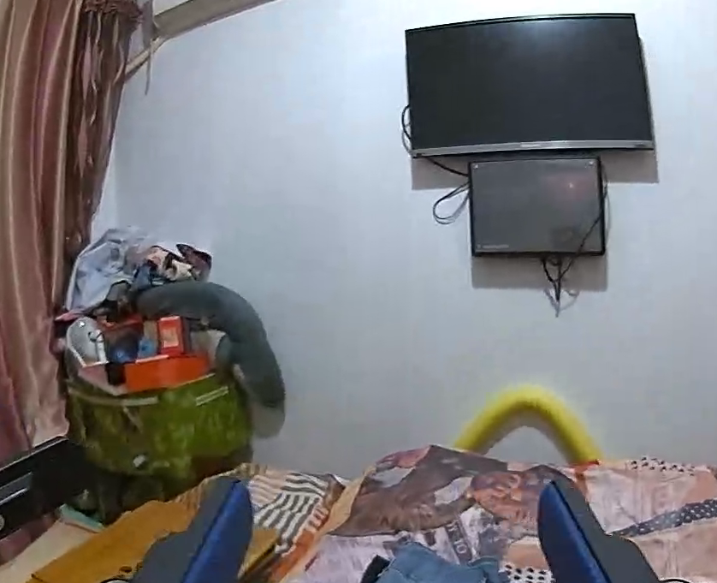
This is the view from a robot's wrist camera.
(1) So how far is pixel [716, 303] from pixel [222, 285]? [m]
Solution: Best guess: 1.72 m.
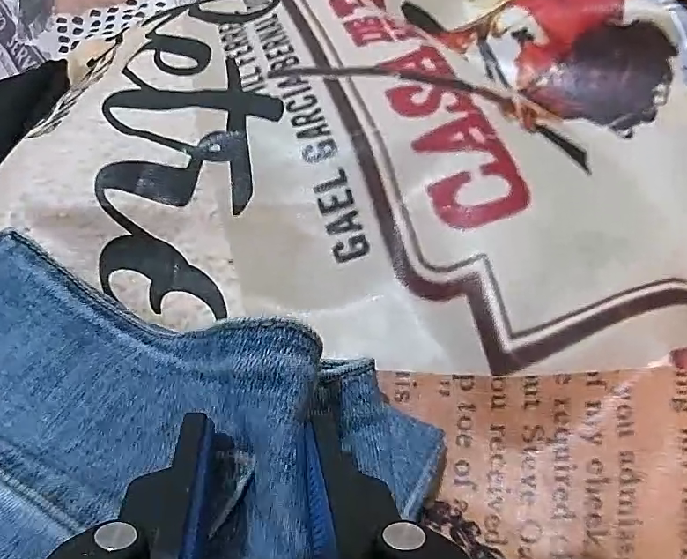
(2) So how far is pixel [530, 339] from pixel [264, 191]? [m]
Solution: Best guess: 0.11 m.
